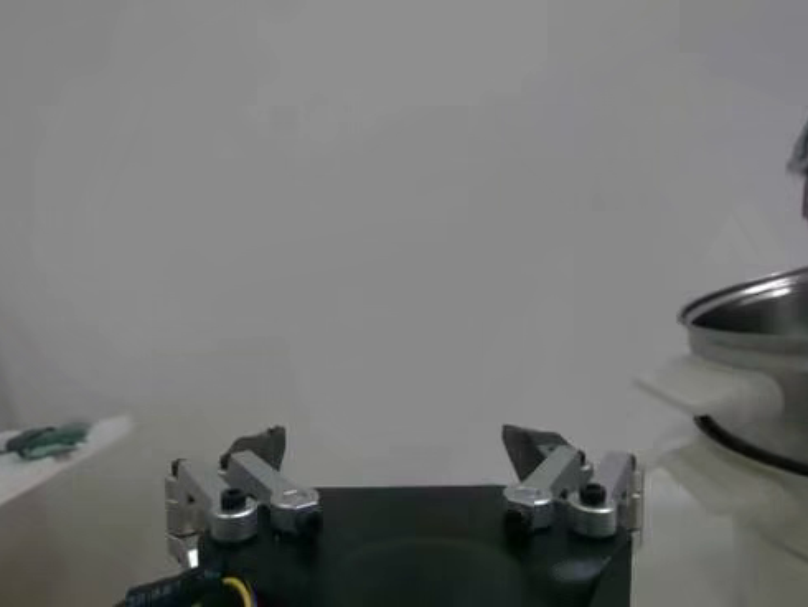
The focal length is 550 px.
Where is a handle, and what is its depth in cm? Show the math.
Position in the image: (704, 388)
Opposite edges: (649, 374), (781, 409)
Size in the image = √((781 - 649)² + (409 - 374)²) = 137 px
True size ≈ 7.5 cm
Depth = focal length · true size / size in the image = 550 · 7.5 / 137 = 30.1 cm
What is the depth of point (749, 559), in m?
0.349
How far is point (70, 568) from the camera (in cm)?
76.2
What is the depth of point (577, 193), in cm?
63.4
